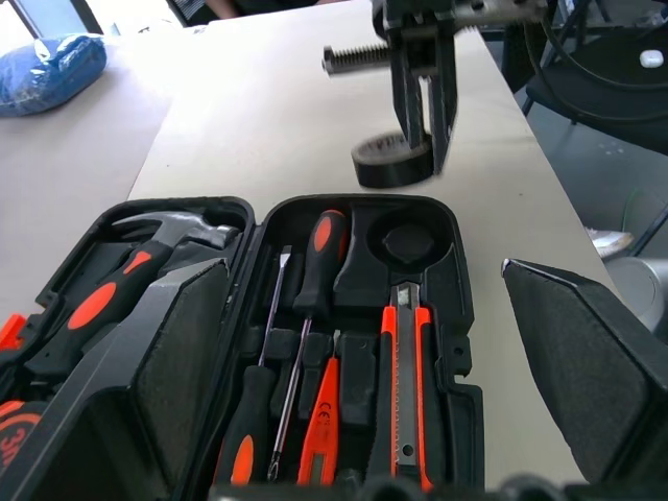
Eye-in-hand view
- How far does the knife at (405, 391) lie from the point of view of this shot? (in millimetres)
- Close to 210 mm.
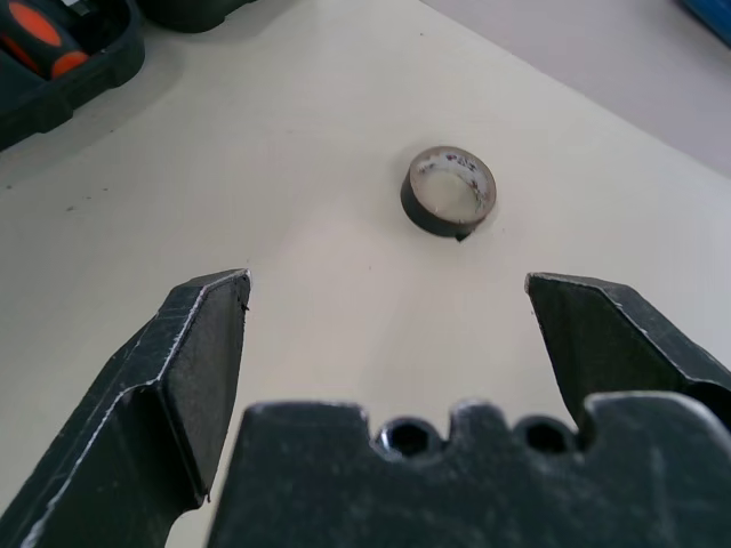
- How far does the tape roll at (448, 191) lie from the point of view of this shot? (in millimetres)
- Close to 269 mm.
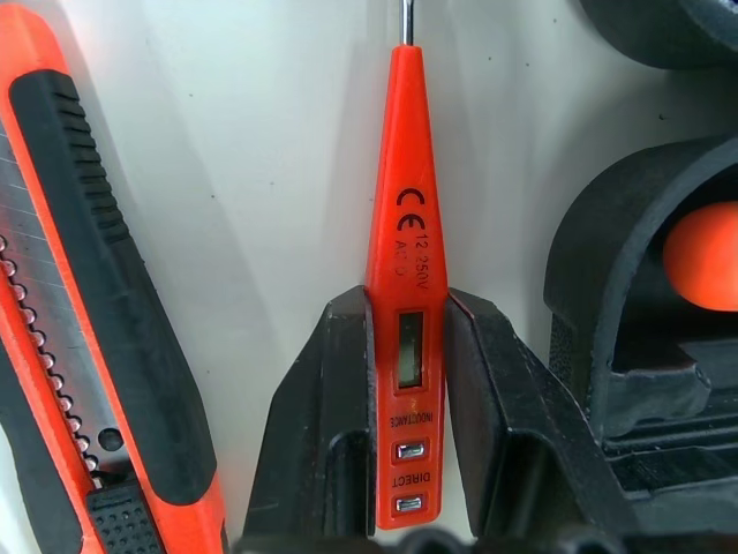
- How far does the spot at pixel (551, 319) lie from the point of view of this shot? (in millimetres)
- Close to 111 mm.
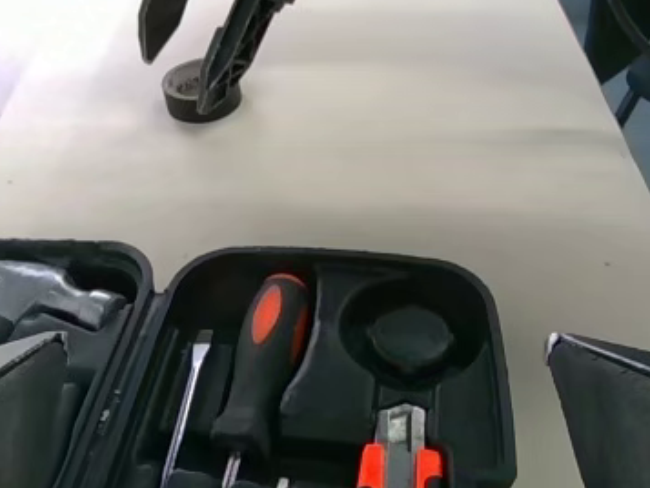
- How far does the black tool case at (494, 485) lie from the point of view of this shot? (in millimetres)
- Close to 236 mm.
